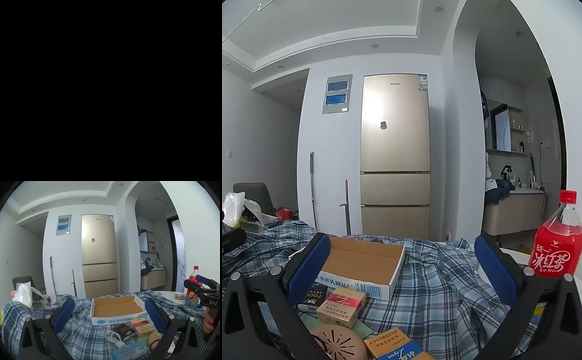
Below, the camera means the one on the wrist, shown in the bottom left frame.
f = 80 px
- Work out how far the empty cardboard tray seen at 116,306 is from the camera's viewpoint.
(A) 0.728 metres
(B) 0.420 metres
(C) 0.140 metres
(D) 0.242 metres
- (B) 0.420 metres
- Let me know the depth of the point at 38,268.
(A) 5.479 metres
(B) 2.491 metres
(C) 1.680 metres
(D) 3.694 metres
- (B) 2.491 metres
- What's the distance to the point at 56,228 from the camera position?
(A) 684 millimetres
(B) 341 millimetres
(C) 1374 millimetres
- (C) 1374 millimetres
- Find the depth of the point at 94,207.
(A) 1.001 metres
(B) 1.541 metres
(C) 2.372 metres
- (B) 1.541 metres
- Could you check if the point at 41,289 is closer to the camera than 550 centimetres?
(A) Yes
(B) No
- (A) Yes
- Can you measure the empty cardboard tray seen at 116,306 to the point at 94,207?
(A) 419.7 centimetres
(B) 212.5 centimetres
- (B) 212.5 centimetres
